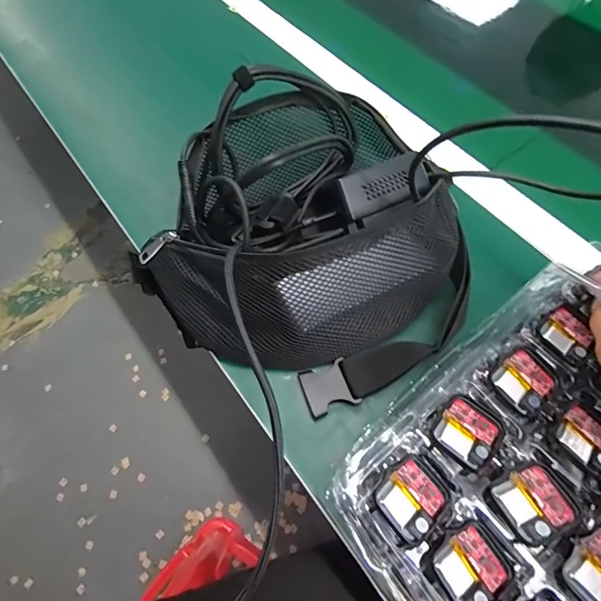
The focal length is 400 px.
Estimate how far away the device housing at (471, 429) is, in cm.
25.8
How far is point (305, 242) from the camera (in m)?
0.268
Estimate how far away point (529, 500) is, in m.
0.231
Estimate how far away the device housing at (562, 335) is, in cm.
28.9
